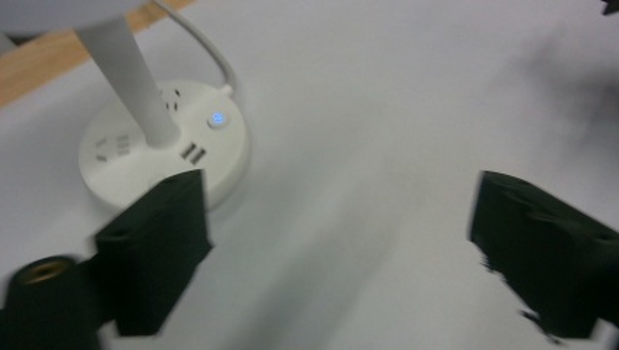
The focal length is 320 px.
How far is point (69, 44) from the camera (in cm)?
33.8
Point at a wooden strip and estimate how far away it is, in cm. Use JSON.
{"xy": [50, 54], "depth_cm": 32.8}
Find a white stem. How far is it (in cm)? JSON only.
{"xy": [108, 40], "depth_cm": 14.7}
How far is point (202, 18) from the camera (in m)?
0.34
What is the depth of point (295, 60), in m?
0.31
